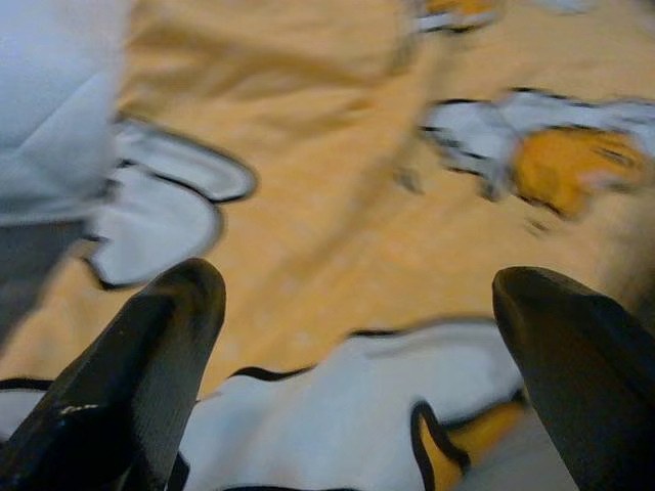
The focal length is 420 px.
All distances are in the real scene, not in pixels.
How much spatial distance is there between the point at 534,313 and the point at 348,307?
7.02 inches

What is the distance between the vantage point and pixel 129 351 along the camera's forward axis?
64mm

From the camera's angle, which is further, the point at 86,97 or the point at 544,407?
the point at 86,97

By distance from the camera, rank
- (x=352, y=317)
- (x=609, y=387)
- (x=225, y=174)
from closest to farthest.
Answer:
(x=609, y=387) → (x=352, y=317) → (x=225, y=174)

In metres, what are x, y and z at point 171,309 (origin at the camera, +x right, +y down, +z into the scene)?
(-0.028, 0.012, 0.075)

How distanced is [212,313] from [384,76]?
31.6 cm

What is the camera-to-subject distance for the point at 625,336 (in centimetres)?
6.6

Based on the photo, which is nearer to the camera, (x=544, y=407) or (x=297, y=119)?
(x=544, y=407)

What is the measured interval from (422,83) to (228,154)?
187mm

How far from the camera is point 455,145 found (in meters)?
0.380

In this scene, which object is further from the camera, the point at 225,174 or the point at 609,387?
the point at 225,174

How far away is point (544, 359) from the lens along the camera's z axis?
8.3 centimetres

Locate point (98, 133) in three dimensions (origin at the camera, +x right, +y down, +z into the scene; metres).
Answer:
(-0.168, -0.081, 0.309)

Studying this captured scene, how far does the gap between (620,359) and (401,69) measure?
348mm

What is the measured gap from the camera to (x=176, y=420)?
0.076 meters

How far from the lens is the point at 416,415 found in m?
0.216

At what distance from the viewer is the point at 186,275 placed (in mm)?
91

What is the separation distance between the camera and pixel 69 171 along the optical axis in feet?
1.015

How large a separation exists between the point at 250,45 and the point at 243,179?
0.371 feet

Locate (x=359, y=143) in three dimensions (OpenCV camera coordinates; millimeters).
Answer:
(27, -80, 337)

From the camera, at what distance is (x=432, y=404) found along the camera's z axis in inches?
8.70

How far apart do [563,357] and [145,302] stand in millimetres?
77

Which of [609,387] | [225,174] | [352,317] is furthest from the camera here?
[225,174]
